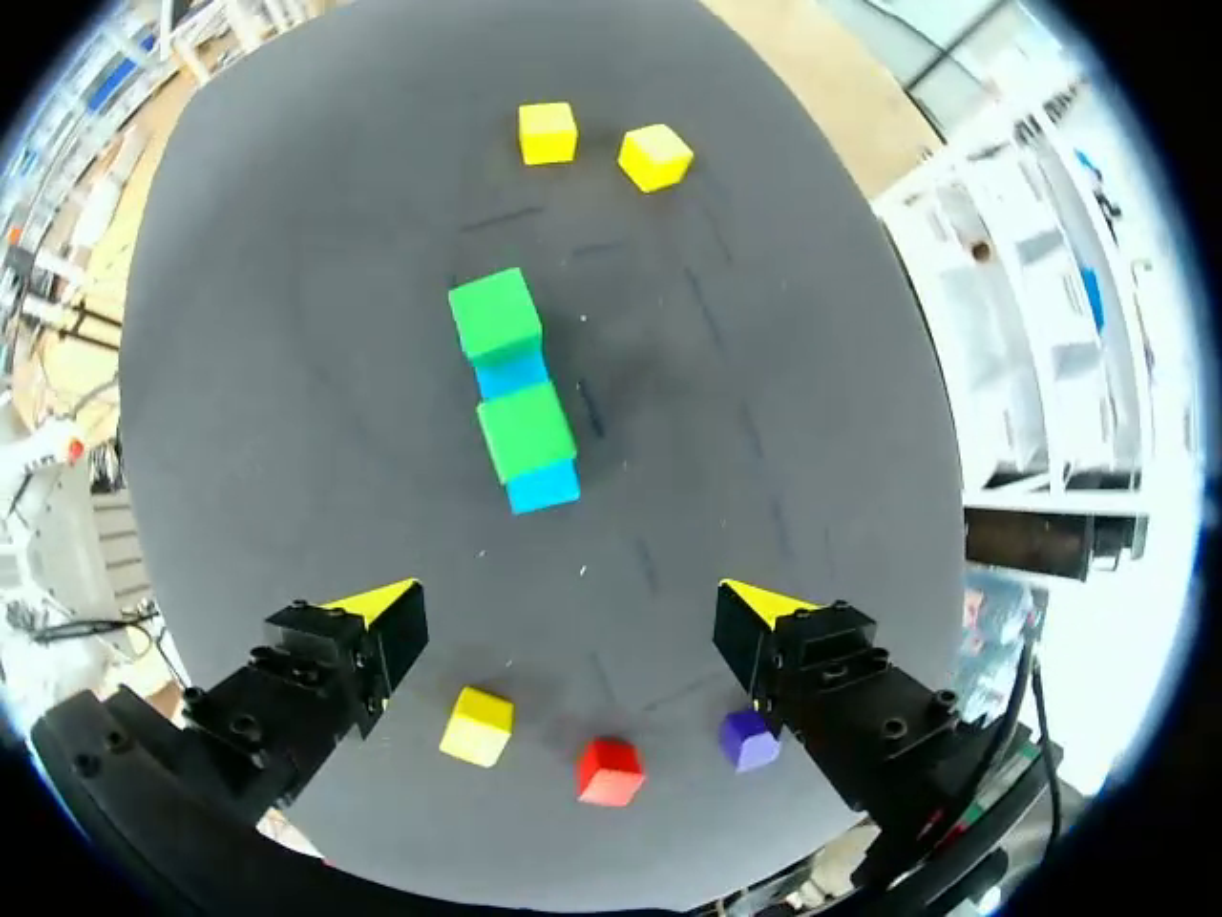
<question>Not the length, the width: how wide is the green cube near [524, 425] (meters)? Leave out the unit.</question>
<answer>0.029</answer>
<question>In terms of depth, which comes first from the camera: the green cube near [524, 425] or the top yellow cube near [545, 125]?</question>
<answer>green cube</answer>
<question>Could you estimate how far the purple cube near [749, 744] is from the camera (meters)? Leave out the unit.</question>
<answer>0.179</answer>
